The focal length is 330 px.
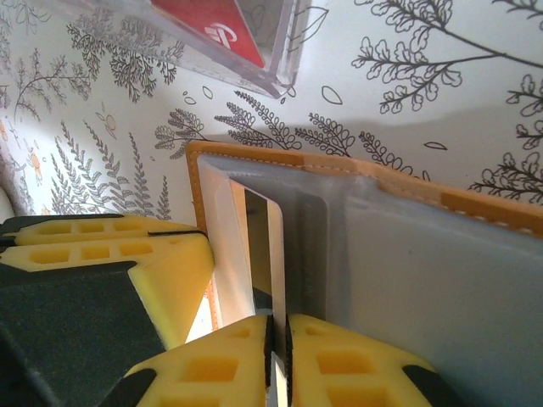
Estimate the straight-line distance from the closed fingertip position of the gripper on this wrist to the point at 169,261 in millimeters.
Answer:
40

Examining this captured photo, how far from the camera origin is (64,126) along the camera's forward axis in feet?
0.63

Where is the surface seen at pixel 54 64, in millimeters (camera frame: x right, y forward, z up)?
(-118, 177, 75)

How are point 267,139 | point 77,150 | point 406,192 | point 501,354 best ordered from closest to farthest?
point 501,354, point 406,192, point 267,139, point 77,150

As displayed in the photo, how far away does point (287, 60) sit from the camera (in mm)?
91

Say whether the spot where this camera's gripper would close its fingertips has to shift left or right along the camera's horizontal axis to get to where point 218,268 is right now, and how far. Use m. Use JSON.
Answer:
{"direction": "left", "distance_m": 0.023}

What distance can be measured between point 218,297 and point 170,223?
3.6 centimetres

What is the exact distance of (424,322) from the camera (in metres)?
0.06

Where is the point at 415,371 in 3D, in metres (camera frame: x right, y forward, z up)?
(0.026, 0.060, -0.031)

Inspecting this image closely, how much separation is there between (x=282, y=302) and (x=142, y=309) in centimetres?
4.3

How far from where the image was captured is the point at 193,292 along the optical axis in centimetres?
11.6

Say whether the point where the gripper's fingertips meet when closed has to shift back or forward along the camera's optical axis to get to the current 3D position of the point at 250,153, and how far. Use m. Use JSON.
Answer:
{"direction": "forward", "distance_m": 0.017}

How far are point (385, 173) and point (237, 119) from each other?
5.2 cm

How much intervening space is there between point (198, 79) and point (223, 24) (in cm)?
3.9

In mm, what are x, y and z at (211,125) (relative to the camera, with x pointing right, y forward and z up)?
(-22, 119, 28)

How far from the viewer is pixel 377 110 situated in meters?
0.08

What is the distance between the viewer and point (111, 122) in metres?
0.16

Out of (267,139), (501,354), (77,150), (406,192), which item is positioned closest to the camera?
(501,354)

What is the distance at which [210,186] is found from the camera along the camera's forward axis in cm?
11.8

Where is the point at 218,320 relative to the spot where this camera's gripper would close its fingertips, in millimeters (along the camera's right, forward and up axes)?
(-26, 54, -16)

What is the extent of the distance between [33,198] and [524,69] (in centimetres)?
32.3

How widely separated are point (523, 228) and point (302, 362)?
1.97 inches

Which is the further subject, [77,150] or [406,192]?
[77,150]

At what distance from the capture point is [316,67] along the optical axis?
88 mm

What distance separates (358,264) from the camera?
7.4 centimetres

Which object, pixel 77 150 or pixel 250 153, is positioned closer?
pixel 250 153
